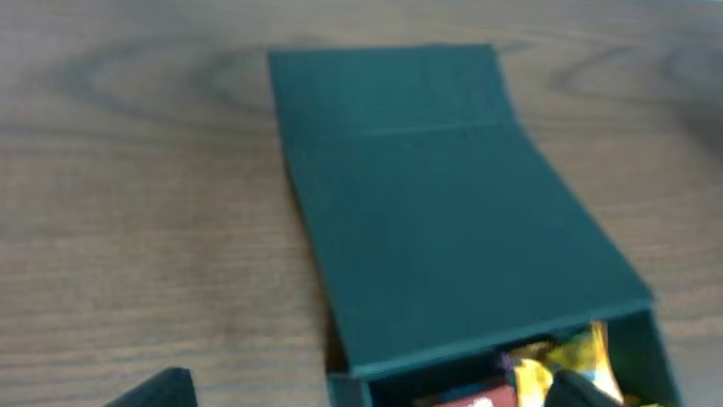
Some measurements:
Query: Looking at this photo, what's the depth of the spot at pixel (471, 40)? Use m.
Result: 0.427 m from the camera.
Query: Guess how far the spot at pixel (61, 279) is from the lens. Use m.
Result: Approximately 0.284 m.
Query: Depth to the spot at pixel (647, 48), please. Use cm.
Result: Depth: 48.4 cm.
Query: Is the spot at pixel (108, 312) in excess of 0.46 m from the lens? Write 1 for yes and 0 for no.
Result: 0
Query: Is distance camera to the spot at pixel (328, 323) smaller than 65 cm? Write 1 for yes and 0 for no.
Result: 1
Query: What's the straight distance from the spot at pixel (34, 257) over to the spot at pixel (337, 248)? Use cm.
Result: About 18.3 cm, straight-line.
